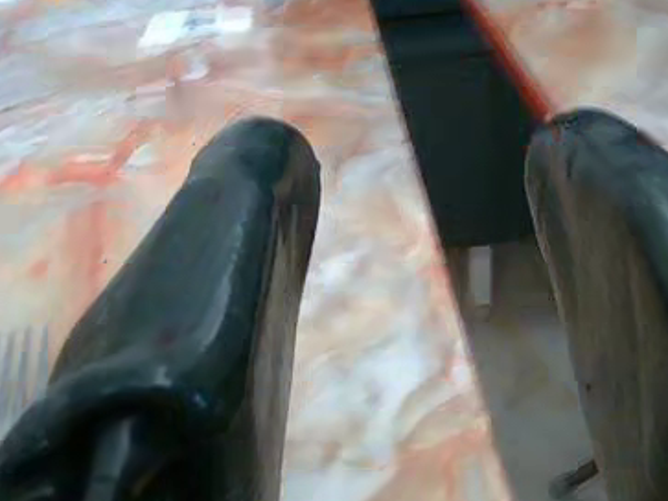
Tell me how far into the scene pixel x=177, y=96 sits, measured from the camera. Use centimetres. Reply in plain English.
Pixel x=177, y=96 sits about 51.4 centimetres away.

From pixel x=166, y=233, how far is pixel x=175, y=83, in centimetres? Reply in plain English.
About 49.1 centimetres apart.

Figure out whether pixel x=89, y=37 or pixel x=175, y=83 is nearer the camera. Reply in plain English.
Pixel x=175, y=83, I think.

